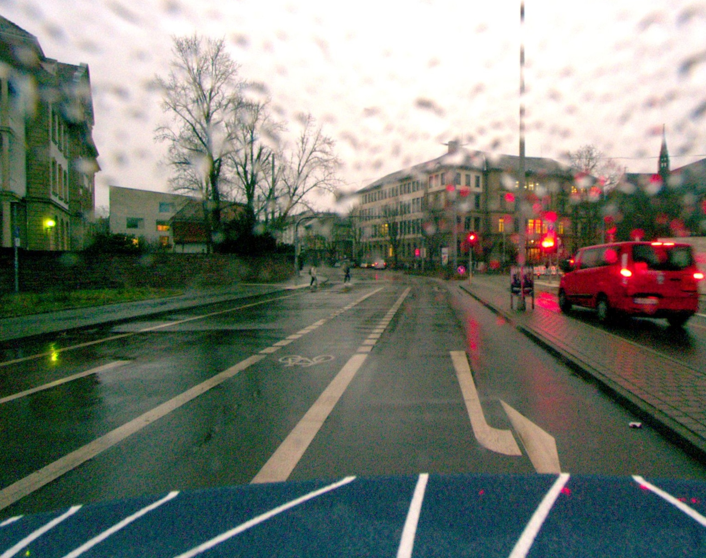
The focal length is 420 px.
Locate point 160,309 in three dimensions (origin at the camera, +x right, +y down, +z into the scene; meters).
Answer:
(-6.74, 1.09, 16.77)

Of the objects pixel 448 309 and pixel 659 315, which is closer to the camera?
pixel 659 315

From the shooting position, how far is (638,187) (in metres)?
62.9

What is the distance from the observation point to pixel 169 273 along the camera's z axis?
2964 centimetres

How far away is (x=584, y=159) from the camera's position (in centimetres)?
5915

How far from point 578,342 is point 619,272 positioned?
263 centimetres

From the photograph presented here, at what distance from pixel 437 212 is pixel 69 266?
53.4 metres

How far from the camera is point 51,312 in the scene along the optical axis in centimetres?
1535

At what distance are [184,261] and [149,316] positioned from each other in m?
16.4

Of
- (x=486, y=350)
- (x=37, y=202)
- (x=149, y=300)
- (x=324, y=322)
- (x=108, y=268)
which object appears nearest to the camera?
(x=486, y=350)

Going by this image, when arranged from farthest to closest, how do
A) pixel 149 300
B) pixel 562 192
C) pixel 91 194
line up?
pixel 562 192 > pixel 91 194 > pixel 149 300

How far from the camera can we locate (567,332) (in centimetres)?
823

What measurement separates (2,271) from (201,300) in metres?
11.5

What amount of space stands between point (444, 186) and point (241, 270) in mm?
52030

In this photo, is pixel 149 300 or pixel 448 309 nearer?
pixel 448 309

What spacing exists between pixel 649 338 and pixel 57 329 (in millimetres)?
14483

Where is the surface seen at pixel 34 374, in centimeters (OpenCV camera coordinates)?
(-510, 155, 800)

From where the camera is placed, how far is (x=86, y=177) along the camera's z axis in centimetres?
5324

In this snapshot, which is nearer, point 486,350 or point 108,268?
point 486,350

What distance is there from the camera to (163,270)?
2936cm

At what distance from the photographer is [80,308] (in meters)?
16.6

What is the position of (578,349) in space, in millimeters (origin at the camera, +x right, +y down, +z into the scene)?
(3934, 1232, 6686)

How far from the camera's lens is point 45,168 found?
35.7 m
